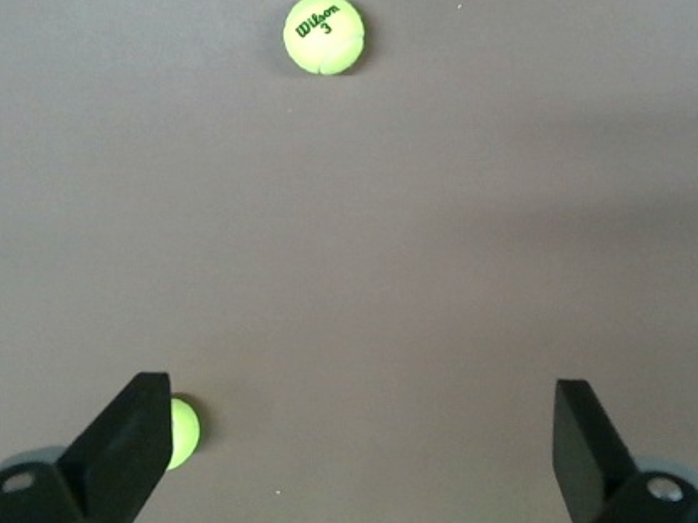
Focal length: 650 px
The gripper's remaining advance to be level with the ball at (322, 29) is 386 mm.
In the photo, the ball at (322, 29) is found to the left of the gripper.
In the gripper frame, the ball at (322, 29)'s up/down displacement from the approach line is 145 mm up.
